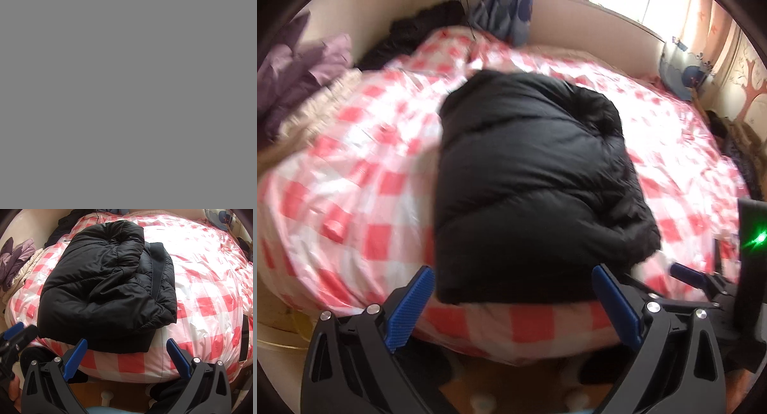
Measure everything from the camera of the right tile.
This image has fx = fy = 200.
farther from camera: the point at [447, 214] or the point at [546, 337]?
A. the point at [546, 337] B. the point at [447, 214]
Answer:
A.
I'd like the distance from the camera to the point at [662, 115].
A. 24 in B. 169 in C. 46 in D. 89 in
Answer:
A.
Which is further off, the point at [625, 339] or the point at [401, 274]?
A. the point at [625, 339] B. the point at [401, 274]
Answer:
B.
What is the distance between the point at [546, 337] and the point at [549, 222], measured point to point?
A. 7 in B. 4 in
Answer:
A.
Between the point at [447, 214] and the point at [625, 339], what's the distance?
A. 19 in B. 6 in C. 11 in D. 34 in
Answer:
B.
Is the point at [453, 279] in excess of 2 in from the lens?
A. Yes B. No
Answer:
A.
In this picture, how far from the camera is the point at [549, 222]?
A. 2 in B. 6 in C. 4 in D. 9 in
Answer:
B.
